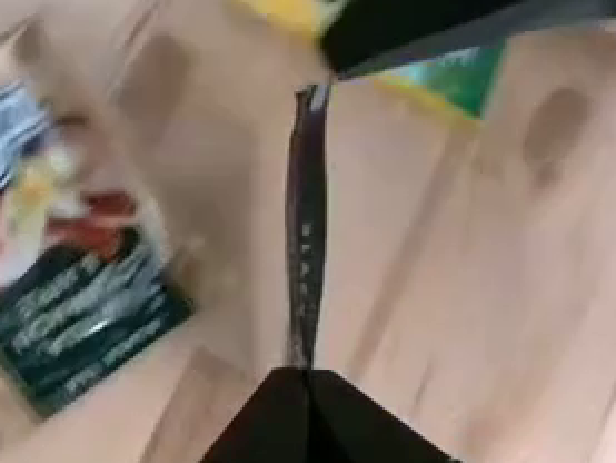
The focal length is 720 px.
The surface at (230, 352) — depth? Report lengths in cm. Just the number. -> 17.5
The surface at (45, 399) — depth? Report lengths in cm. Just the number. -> 15.6
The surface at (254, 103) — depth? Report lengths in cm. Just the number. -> 18.2
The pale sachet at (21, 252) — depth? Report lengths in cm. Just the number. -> 15.7
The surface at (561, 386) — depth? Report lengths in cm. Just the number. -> 21.3
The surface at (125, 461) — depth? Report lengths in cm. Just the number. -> 16.3
